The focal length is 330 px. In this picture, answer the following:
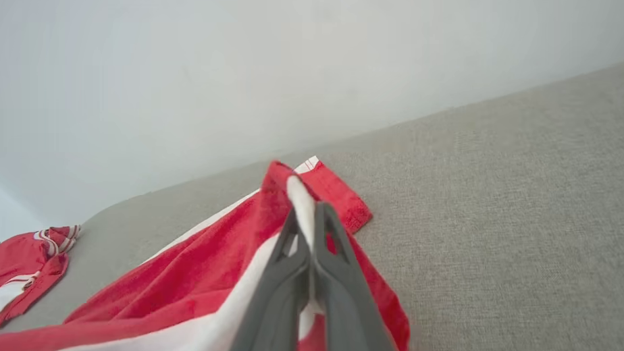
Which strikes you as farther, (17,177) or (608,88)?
(17,177)

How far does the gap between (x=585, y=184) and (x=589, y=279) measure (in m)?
0.079

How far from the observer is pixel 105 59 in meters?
0.645

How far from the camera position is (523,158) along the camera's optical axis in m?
0.259

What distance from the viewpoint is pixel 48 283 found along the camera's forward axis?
0.457 meters

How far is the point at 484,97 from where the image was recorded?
503 millimetres

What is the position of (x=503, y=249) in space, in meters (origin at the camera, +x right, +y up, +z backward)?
(0.123, -0.047, -0.203)

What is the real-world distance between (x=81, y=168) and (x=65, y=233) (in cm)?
37.4

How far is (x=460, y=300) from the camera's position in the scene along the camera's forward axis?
0.190m

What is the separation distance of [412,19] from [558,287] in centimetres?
40.8

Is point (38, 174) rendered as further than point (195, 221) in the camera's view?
Yes

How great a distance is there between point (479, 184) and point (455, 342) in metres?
0.131

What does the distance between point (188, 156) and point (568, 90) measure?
672 millimetres

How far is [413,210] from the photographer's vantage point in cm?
26.4

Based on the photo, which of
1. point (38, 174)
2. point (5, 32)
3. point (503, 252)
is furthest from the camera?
point (38, 174)

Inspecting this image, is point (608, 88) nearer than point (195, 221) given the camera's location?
Yes

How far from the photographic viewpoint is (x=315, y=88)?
0.568 m

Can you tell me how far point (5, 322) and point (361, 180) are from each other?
548mm

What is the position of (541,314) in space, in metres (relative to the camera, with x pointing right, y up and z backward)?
(0.123, -0.074, -0.165)

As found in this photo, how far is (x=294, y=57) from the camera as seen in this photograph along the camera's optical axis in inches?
21.46

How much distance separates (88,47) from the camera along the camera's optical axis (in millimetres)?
638

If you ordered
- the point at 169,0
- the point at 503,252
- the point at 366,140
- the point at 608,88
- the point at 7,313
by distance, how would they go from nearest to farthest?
the point at 503,252 → the point at 608,88 → the point at 366,140 → the point at 7,313 → the point at 169,0

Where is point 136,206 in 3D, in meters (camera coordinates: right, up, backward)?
(-0.299, -0.053, -0.569)
